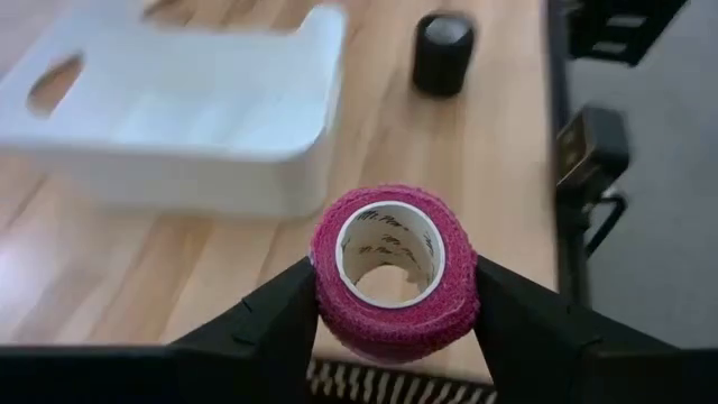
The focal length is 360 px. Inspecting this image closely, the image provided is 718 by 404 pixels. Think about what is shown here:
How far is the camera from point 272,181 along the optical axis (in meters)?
0.20

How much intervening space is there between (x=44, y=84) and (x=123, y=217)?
0.18 meters

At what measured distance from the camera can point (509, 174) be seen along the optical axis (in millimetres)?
274

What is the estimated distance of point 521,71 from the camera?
13.09 inches

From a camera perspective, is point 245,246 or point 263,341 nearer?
point 263,341

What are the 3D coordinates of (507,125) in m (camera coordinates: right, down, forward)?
(0.120, -0.067, 0.299)

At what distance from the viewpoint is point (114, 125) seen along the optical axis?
0.963ft

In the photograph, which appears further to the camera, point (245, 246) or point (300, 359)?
point (245, 246)

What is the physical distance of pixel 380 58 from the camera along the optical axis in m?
0.34

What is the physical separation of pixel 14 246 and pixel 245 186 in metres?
0.18

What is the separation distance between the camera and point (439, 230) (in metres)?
0.10

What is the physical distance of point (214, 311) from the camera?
224mm

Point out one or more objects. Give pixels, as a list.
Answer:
- pink tape roll [393, 275]

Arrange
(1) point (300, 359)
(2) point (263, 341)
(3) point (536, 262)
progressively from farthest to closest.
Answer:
(3) point (536, 262) → (1) point (300, 359) → (2) point (263, 341)

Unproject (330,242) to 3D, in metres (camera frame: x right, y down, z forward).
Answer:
(-0.009, 0.010, 0.100)

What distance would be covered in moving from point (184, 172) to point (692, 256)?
1.18 metres

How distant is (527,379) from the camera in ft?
0.24

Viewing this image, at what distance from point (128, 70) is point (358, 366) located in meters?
0.29
